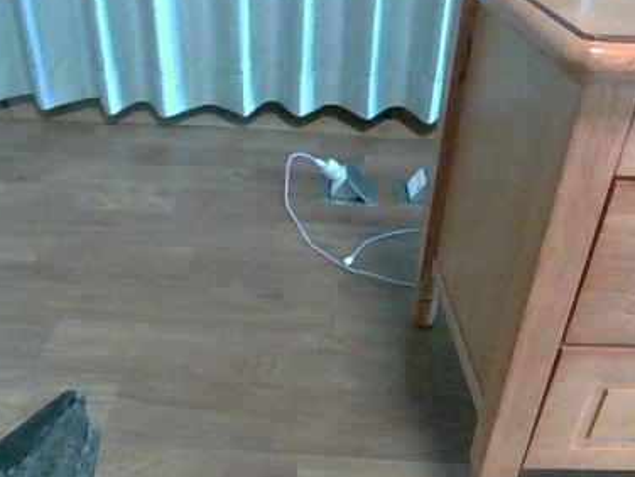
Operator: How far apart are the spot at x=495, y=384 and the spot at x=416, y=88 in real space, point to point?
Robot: 122.3 cm
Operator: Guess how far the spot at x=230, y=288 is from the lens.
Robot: 109.3 cm
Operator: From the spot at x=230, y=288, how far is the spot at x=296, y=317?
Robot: 13.0 cm
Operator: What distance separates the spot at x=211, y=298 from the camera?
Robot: 106.7 cm
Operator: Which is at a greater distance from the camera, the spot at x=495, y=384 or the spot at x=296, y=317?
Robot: the spot at x=296, y=317
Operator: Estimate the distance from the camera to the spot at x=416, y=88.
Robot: 171.0 cm
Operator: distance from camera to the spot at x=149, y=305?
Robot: 104.7 cm
